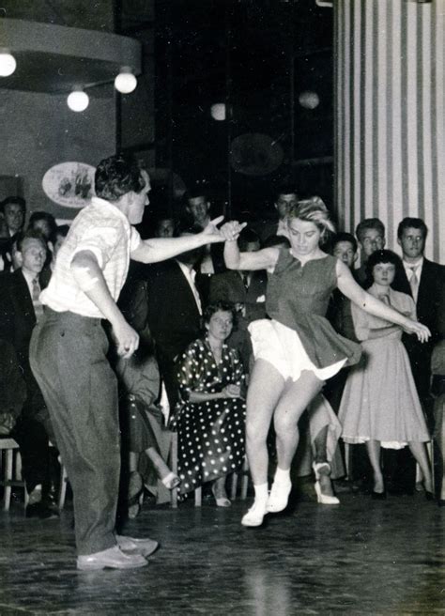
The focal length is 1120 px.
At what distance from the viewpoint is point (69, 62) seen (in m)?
11.0

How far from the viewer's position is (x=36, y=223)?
796 centimetres

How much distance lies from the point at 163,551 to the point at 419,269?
3108mm

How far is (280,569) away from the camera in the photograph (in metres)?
4.80

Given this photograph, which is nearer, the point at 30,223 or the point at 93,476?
the point at 93,476

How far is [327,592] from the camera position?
14.1 ft

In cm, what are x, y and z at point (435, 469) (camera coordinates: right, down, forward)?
(132, 100, 694)

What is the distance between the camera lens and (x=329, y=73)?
521 inches

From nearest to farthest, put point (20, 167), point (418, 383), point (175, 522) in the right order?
point (175, 522) → point (418, 383) → point (20, 167)

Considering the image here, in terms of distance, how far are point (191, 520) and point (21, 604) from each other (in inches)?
86.6

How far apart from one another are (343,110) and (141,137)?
5.92 meters

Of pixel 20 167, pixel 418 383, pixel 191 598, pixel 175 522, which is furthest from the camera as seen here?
pixel 20 167

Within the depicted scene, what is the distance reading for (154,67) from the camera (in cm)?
1455

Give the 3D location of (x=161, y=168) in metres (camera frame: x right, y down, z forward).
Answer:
(-0.79, -1.79, 14.38)

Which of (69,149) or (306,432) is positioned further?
(69,149)

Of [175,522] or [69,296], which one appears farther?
[175,522]

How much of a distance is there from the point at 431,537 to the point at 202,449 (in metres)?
1.72

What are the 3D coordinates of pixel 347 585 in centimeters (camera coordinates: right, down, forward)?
(50, 110, 445)

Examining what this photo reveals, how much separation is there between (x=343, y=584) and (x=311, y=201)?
6.52 ft

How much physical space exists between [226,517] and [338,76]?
4.01 m

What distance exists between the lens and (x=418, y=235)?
7.53 metres

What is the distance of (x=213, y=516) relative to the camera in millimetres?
6418

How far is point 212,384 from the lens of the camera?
704 centimetres
